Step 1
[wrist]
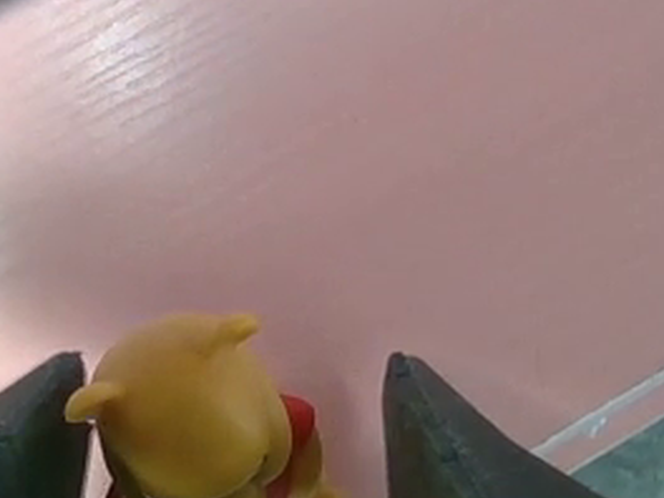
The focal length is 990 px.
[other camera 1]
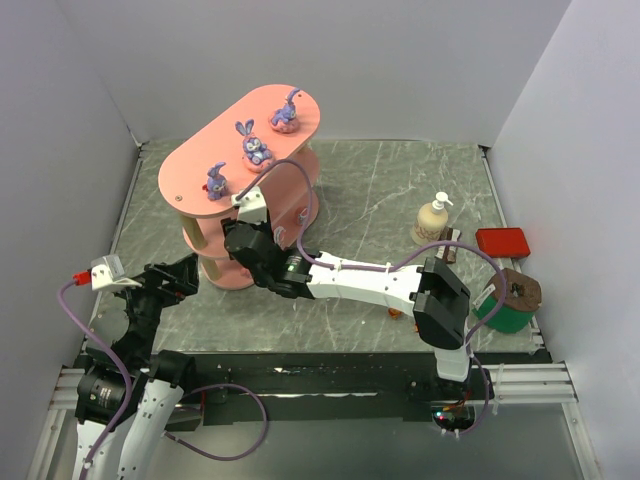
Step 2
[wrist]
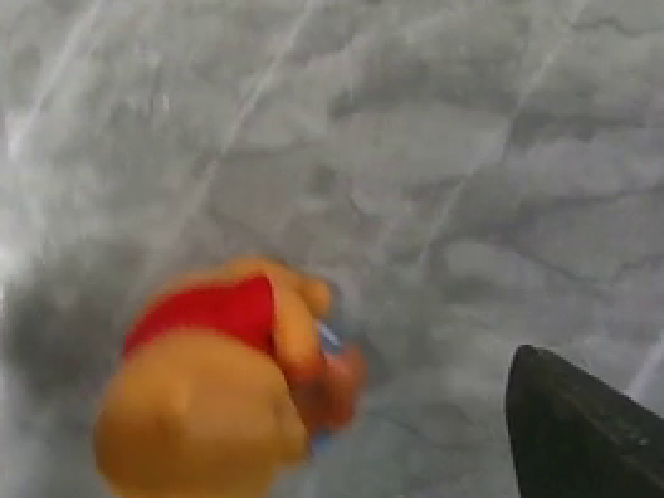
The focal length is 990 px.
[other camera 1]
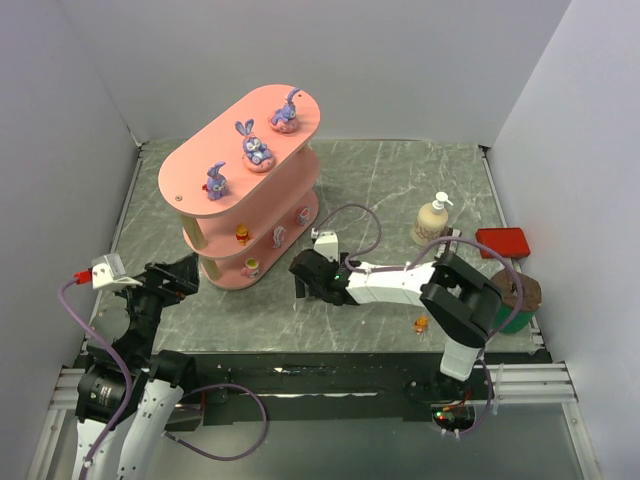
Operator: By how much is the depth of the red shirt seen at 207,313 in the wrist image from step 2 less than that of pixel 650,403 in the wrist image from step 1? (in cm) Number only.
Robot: 18.8
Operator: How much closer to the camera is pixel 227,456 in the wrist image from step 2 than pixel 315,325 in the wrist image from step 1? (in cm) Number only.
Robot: 4.3
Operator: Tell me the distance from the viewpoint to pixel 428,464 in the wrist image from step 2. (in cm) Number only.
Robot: 16.5
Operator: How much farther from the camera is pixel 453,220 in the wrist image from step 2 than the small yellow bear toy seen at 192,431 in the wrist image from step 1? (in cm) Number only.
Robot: 4.3
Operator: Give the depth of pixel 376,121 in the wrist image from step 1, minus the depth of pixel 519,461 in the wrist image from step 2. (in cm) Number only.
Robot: 3.0
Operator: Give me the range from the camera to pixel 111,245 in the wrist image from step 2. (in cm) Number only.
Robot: 15.8
